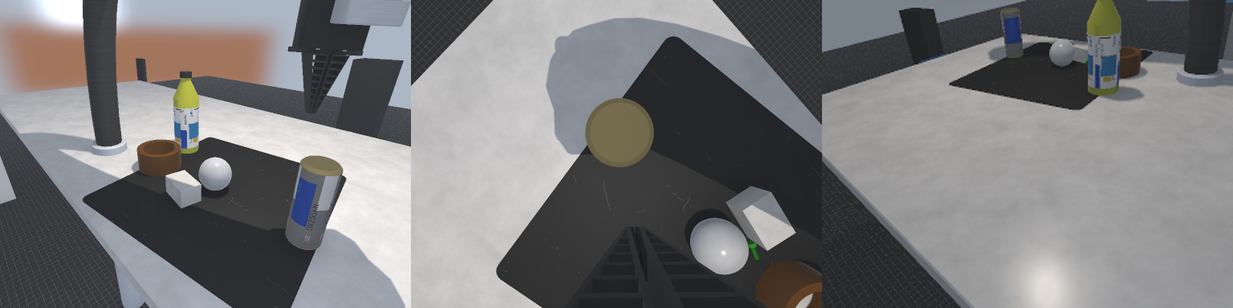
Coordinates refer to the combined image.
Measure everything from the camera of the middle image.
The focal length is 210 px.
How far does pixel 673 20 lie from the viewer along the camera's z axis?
0.949ft

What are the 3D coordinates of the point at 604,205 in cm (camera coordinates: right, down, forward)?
(-1.7, 7.3, 29.8)

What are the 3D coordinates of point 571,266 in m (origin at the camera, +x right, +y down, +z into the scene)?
(-0.065, 0.163, 0.301)

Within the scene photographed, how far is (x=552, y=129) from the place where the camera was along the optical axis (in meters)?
0.29

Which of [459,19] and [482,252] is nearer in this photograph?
[482,252]

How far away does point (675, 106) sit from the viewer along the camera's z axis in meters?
0.29

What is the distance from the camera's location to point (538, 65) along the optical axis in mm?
284

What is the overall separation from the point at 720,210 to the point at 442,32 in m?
1.20

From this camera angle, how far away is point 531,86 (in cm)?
28.5

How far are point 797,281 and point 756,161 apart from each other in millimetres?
160

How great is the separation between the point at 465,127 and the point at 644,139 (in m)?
0.26

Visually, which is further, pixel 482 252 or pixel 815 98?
pixel 815 98

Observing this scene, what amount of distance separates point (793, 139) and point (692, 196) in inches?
6.40

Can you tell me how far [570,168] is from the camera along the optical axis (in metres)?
0.29

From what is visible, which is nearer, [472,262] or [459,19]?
[472,262]

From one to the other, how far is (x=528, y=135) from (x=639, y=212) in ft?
0.62

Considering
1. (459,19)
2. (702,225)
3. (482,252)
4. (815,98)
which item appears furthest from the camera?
(815,98)

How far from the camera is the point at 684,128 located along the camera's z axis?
0.30m

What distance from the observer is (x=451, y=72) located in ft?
0.92

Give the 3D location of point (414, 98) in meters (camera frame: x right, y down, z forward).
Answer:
(-0.272, -0.074, 0.278)

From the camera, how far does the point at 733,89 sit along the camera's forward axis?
0.30 meters

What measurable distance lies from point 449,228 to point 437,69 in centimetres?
22.0

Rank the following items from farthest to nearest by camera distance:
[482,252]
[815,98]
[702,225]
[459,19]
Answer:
1. [815,98]
2. [459,19]
3. [482,252]
4. [702,225]
